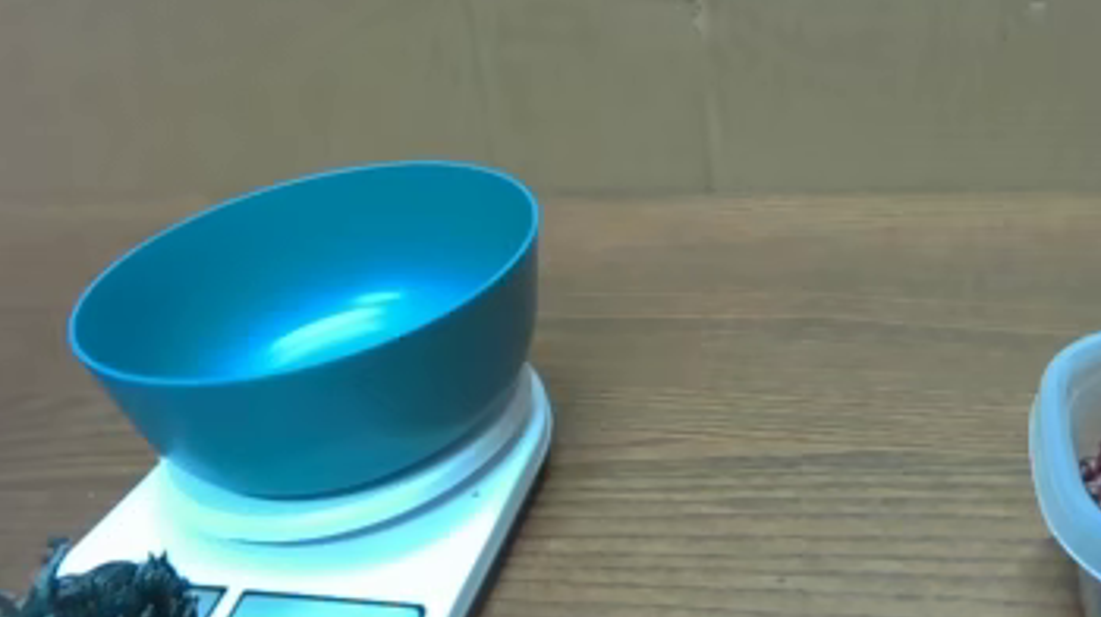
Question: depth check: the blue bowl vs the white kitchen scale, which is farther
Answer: The blue bowl.

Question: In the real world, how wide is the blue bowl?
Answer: Approximately 0.138 m.

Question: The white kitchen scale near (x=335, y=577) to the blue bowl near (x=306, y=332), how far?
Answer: Approximately 0.134 m.

